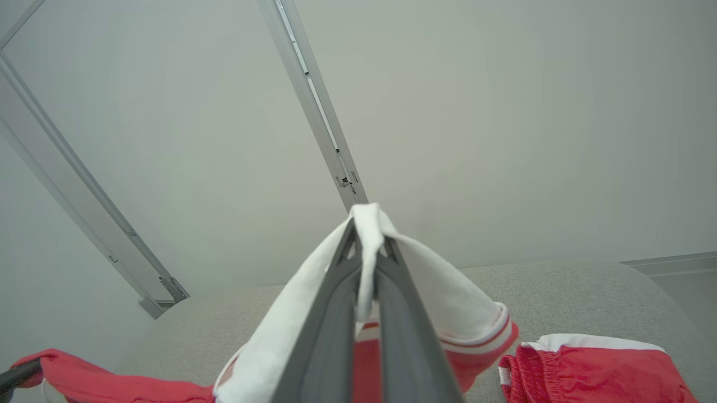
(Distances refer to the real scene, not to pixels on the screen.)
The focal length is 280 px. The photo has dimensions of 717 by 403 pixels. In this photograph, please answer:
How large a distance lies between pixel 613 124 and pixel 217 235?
1207mm

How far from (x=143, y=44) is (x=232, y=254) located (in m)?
0.731

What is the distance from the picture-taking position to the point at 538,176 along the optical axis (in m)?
0.656

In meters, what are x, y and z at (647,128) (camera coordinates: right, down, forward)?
(0.610, -0.151, 0.544)

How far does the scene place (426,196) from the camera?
762 mm

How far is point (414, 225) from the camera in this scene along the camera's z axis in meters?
0.817

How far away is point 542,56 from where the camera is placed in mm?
541

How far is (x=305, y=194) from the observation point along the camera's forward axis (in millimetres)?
848

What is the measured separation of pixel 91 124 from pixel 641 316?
4.863 feet

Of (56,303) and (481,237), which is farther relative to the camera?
(56,303)

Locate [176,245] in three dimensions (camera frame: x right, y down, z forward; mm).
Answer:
(-743, 187, 1127)

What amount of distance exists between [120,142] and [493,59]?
116.1 cm

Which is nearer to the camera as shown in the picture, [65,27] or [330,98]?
[330,98]

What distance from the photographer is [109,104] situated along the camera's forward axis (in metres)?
0.859

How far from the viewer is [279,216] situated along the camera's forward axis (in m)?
0.915

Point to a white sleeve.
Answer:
(436, 302)

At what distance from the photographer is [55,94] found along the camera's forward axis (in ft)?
2.924

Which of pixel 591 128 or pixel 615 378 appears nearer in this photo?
pixel 615 378
